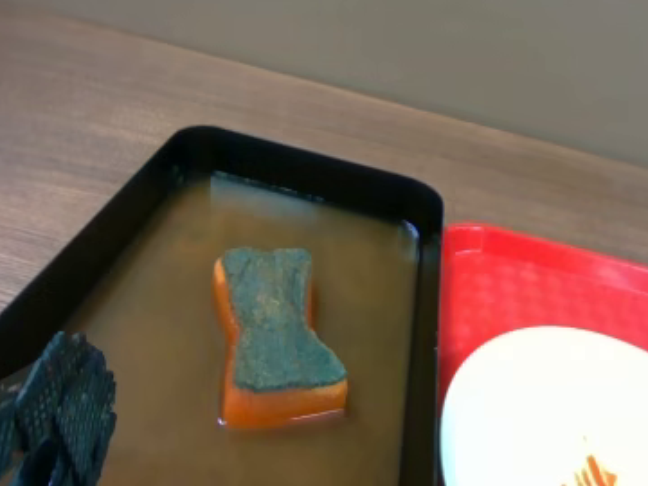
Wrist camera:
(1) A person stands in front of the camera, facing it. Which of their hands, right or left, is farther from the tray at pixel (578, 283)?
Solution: Right.
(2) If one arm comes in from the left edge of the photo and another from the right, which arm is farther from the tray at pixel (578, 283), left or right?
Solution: Left.
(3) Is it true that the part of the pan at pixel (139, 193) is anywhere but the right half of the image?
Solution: Yes.
